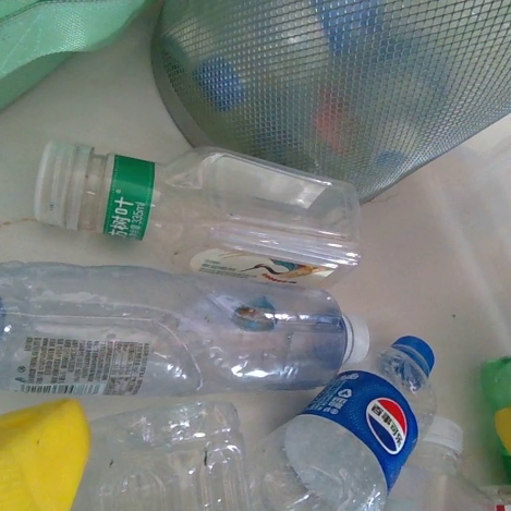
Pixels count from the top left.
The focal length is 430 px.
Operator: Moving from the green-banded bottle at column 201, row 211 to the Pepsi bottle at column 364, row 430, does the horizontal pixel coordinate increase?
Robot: Yes
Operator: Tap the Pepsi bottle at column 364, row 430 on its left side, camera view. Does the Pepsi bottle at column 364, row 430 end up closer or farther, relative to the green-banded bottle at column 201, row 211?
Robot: Farther
